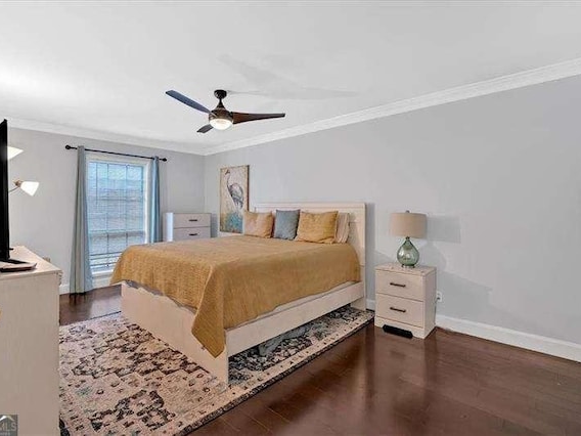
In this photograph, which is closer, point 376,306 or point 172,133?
point 376,306

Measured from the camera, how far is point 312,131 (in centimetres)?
437

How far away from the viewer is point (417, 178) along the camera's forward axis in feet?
11.3

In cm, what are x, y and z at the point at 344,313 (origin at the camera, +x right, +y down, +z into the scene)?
(63, 113, 368)

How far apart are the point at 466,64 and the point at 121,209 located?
506 centimetres

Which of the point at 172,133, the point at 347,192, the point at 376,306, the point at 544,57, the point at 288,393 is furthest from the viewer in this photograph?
the point at 172,133

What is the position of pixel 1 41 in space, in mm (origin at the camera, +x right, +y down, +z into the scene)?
(-2034, -1241, 2122)

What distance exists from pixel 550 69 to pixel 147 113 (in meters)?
4.07

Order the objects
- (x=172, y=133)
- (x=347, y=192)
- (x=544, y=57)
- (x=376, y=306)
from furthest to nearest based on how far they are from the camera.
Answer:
(x=172, y=133)
(x=347, y=192)
(x=376, y=306)
(x=544, y=57)

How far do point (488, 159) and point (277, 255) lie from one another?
219 cm

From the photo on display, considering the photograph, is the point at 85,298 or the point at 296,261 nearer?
the point at 296,261

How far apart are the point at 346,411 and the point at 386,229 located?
7.17ft

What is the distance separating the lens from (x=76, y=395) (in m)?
2.03

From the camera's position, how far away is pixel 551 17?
6.52 ft

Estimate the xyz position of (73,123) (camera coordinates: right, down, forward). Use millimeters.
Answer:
(-3001, -1306, 4191)

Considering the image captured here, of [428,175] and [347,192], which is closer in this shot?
[428,175]

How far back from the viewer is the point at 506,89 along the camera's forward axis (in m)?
2.90

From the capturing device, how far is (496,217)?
2957 millimetres

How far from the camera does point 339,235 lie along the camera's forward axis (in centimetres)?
386

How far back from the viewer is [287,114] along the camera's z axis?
3840 mm

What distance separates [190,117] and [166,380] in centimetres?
303

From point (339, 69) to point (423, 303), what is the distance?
229 centimetres

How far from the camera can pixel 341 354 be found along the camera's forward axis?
2697mm
